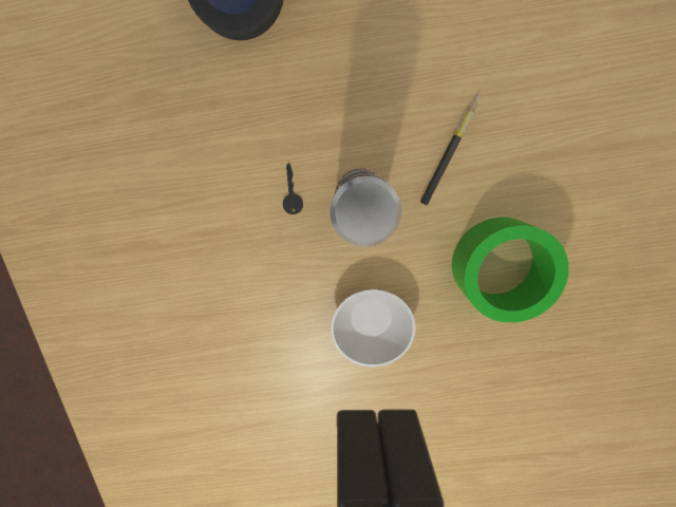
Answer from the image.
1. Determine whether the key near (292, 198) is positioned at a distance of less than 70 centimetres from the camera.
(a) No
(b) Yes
b
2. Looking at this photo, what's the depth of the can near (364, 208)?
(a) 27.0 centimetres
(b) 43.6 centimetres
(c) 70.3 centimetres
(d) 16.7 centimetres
a
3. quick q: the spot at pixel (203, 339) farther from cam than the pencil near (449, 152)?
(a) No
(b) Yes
b
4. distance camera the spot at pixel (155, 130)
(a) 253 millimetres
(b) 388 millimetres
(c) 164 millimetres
b
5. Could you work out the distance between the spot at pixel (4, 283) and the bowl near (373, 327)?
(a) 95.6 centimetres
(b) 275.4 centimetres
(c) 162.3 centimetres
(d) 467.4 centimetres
c
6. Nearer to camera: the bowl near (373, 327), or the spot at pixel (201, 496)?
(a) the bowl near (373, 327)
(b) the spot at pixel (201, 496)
a
